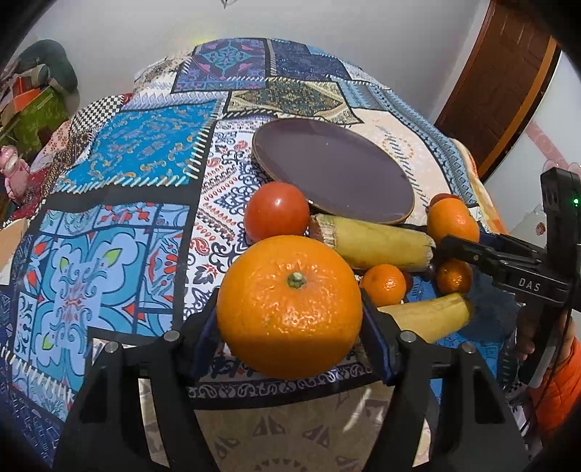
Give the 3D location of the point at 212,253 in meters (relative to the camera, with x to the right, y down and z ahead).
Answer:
(-0.055, 0.013, 0.148)

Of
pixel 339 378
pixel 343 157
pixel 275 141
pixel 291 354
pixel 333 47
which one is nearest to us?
pixel 291 354

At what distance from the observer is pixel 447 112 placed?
1525 millimetres

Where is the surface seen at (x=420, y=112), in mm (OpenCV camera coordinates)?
(1285, -1215, 1694)

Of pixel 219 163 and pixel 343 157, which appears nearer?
pixel 219 163

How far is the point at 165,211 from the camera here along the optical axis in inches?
6.41

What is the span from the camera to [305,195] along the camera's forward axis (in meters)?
0.195

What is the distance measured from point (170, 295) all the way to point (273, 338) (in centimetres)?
8.5

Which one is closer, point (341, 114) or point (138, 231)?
point (138, 231)

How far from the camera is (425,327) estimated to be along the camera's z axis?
0.374 ft

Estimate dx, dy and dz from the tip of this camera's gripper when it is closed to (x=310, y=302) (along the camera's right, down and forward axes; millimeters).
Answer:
(7, -9, -51)

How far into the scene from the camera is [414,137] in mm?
319

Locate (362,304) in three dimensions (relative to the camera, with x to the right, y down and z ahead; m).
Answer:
(0.033, 0.033, 0.096)

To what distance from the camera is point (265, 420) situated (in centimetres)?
8.4

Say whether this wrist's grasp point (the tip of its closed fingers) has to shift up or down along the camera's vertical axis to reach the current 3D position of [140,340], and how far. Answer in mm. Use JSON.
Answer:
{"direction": "down", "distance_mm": 29}

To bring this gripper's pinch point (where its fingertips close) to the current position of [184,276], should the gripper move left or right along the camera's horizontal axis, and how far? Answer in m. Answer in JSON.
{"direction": "left", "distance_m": 0.069}

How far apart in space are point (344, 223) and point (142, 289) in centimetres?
14.2

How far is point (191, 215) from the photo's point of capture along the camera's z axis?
16.6 centimetres

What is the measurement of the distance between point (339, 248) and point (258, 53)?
1.758ft

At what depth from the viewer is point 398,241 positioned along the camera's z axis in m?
0.158

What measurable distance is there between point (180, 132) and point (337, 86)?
1.219 ft

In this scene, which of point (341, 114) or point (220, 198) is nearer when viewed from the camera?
point (220, 198)

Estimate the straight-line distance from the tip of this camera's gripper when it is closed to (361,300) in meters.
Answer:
0.049

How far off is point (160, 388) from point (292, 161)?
22.5cm

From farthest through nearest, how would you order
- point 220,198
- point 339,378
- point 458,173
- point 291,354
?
point 458,173, point 220,198, point 339,378, point 291,354

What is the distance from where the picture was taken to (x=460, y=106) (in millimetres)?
1359

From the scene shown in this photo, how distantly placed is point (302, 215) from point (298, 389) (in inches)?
4.24
